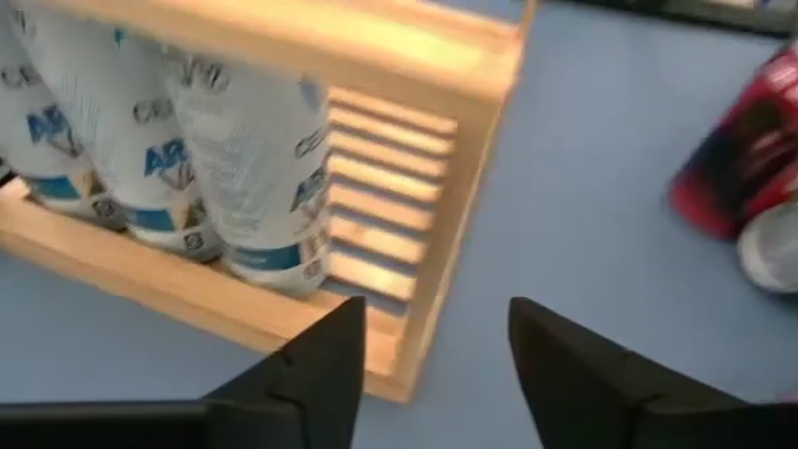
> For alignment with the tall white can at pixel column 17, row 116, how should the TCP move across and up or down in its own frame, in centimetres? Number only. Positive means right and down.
-17.0, -4.4
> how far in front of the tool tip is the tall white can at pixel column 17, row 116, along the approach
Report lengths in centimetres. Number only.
8.7
